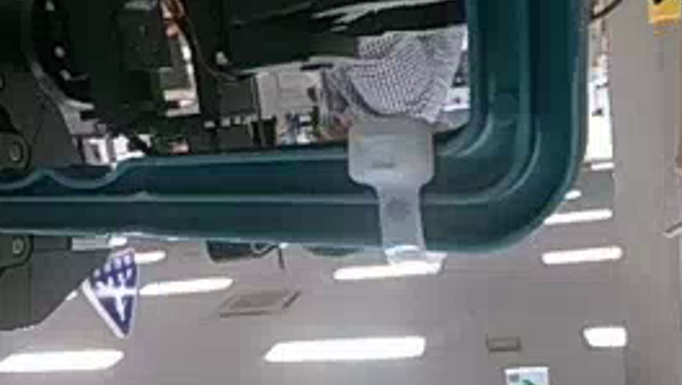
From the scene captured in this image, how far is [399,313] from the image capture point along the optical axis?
13.088ft

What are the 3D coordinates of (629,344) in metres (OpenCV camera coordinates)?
(1.370, 0.728, 2.630)

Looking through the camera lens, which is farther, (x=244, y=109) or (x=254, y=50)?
(x=244, y=109)

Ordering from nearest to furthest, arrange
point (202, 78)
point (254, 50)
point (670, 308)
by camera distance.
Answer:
1. point (254, 50)
2. point (202, 78)
3. point (670, 308)

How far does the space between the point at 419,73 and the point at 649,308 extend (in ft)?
5.96

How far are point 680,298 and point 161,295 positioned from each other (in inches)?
156.72

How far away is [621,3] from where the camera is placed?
2.32m

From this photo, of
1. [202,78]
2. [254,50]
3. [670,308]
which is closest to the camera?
[254,50]

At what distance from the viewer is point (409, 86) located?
1067 mm

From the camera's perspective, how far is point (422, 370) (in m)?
3.42

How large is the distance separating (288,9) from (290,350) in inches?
150.05

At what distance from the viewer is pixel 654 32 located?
6.654 feet

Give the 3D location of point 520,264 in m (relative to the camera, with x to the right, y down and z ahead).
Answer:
(1.361, 0.553, 4.240)

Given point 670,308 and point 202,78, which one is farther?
point 670,308

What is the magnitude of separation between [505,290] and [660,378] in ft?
5.70

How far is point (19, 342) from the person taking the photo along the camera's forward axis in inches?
168.97

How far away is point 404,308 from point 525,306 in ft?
2.75

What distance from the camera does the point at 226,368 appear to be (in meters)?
3.79

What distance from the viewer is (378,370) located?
11.462 feet

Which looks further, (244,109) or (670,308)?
(670,308)

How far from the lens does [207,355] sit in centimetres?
396.4

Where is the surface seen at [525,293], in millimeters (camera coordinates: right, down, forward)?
(1298, 713, 3919)

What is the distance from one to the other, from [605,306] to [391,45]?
10.582 ft
